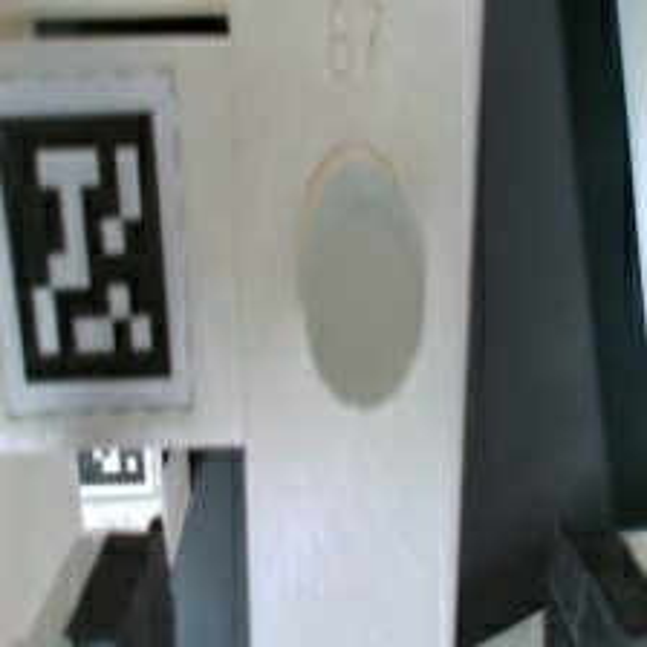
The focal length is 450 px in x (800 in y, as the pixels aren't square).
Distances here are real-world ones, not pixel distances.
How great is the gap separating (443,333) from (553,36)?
0.119 meters

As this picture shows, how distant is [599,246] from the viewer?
163mm

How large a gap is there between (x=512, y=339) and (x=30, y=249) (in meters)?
0.152

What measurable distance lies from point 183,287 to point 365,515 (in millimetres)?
31

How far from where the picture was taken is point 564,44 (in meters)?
0.151

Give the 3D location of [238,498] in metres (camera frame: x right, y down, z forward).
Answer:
(-0.035, 0.039, 0.175)

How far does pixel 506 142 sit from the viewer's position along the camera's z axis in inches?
6.13

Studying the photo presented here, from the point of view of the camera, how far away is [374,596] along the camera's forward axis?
67mm

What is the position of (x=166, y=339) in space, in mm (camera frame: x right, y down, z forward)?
(-22, 2, 62)

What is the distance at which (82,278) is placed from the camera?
6.1cm

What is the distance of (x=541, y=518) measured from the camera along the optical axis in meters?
0.180

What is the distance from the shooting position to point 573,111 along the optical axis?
0.507 ft

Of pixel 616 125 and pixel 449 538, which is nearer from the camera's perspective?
pixel 449 538

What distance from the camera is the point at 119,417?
64mm

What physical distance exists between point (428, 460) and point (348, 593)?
0.016m

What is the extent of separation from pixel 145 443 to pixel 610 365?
0.168 metres

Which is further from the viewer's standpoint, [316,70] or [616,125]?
[616,125]

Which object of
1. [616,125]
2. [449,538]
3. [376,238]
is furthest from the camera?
[616,125]

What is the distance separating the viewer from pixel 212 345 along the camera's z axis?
6.2cm

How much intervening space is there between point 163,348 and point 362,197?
3.2 centimetres

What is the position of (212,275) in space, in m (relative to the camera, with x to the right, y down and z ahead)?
(-0.015, -0.003, 0.061)

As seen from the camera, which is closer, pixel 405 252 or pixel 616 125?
pixel 405 252

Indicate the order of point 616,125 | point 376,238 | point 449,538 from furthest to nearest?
point 616,125 > point 449,538 > point 376,238
